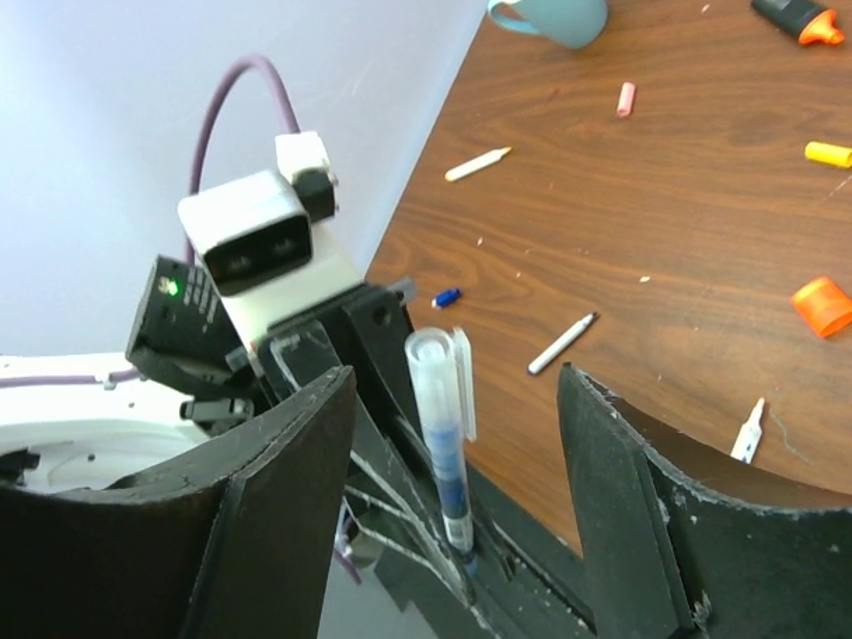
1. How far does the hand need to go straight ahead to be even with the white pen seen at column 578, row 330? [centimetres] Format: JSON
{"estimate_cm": 22.4}
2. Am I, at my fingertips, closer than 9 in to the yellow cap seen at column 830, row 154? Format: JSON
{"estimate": false}
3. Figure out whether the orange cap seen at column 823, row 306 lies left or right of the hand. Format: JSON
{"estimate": "right"}
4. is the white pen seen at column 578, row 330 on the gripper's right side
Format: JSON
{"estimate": true}
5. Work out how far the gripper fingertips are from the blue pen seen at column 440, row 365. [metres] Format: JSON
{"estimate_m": 0.016}
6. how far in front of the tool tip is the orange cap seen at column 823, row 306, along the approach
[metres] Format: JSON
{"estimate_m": 0.144}
